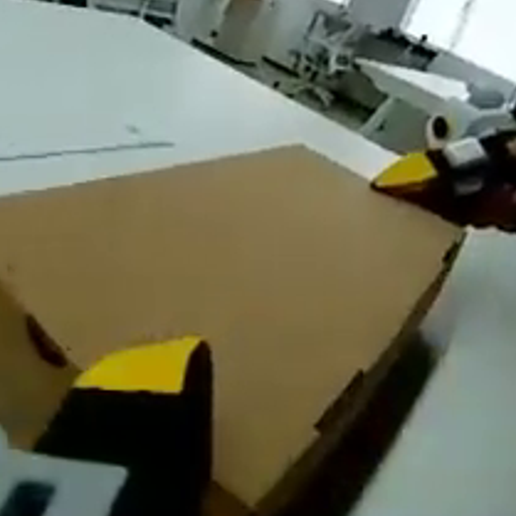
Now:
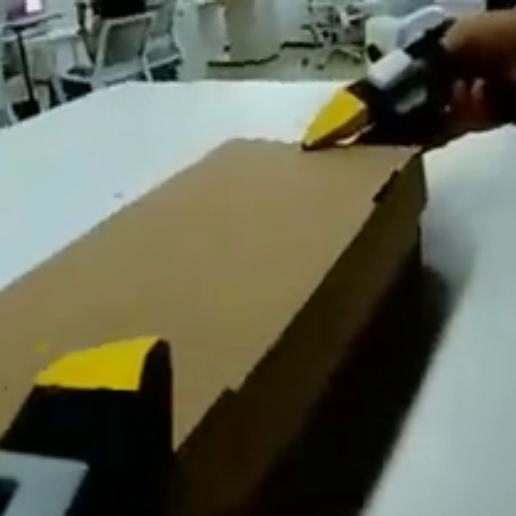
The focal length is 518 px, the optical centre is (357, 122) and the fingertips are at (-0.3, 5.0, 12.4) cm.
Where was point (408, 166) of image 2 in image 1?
[460, 242]
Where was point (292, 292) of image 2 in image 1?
[369, 327]
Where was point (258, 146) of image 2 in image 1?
[324, 163]
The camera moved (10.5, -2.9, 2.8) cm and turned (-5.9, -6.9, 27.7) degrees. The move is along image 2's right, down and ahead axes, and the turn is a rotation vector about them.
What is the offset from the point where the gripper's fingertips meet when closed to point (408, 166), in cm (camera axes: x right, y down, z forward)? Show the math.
In image 1: (460, 242)
Lens distortion: small
Without the rotation = (460, 242) rotated by (5.9, 6.9, -27.7) degrees = (556, 115)
Disparity in x = 556 − 408 = 148 px
Pixels from centre = 556 − 357 = 199 px
Depth = (focal length × move right − pixels from centre × move ahead) / disparity = (518 × 10.5 − 199 × 2.8) / 148 = (5439 − 557.2) / 148 = 4881.8 / 148 = 33.0 cm
Right of the camera = (x − centre x) × depth / focal length = (408 − 357) × 33.0 / 518 = 3.2 cm
Down from the camera = (y − centre y) × depth / focal length = (166 − 122) × 33.0 / 518 = 2.8 cm
Offset = (right, down, depth) − fingertips = (3.2, 2.8, 33.0) − (-0.3, 5.0, 12.4) = (3.5, -2.2, 20.6) cm
Would closing now pinch that exact spot? no
